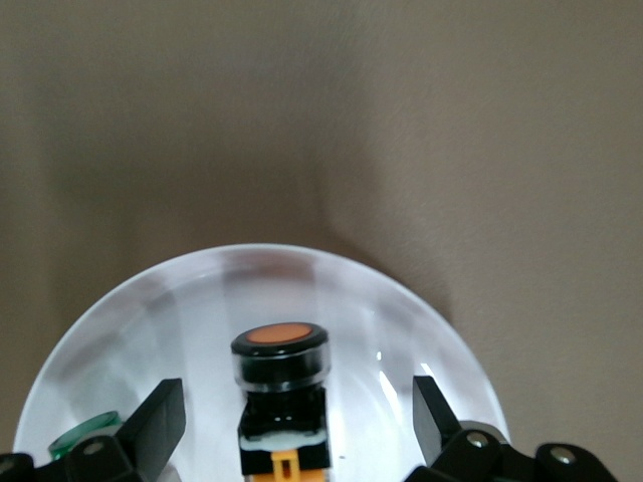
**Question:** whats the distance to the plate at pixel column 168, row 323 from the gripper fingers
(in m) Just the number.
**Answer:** 0.059

